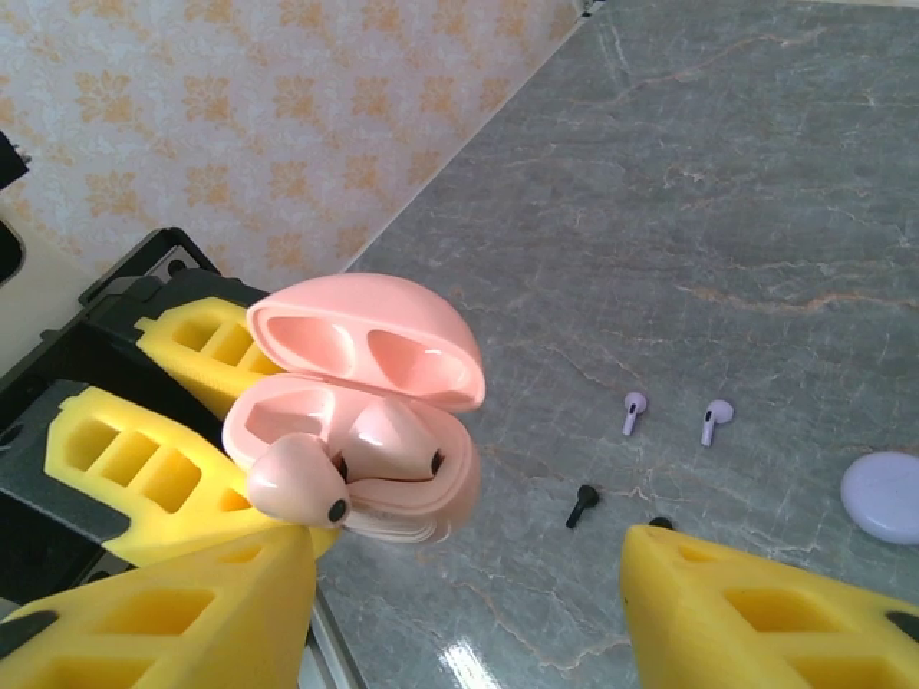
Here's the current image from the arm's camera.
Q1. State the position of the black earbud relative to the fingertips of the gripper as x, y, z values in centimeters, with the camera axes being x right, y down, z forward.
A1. (8.2, 7.9, 29.9)

